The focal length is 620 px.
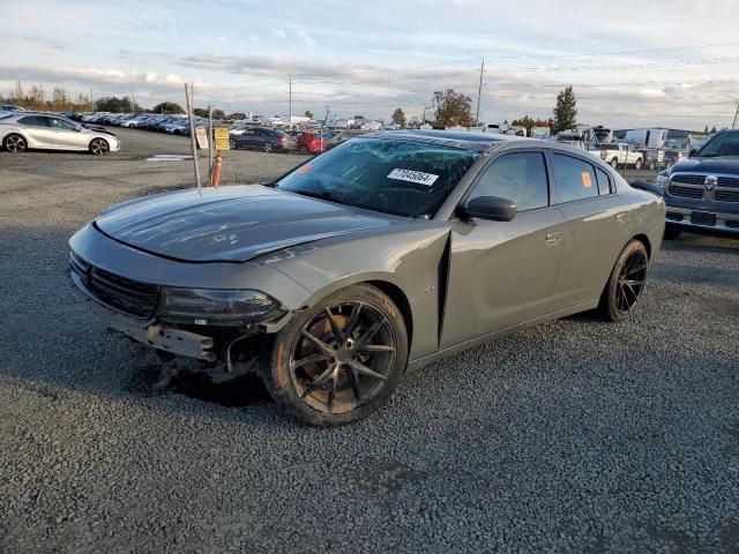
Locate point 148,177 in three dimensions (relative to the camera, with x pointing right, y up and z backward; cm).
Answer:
(-553, 250, -1539)

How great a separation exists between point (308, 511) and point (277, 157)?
25137mm

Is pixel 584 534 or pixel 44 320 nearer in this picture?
pixel 584 534

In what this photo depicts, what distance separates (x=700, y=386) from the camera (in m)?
4.21

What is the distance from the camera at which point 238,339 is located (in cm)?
300

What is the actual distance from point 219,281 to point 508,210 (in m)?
1.74

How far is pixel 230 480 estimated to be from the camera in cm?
281

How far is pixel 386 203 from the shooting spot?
3.86 m

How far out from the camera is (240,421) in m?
3.32

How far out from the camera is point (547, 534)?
2562 millimetres

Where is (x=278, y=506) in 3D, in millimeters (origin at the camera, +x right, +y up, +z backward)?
(-390, -987, -2652)

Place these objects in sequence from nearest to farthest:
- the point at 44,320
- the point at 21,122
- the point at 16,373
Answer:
the point at 16,373
the point at 44,320
the point at 21,122

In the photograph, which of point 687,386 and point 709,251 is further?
point 709,251

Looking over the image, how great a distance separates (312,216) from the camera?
140 inches

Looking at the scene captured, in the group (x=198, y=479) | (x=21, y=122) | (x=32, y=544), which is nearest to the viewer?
(x=32, y=544)

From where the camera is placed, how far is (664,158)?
3328 centimetres

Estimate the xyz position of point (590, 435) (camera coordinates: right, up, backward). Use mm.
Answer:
(1232, -884, -3430)

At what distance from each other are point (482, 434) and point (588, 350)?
1.79m

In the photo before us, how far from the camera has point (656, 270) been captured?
308 inches

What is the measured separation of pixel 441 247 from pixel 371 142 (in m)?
1.44

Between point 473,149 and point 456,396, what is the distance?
5.42 feet

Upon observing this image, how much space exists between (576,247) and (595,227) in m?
0.31
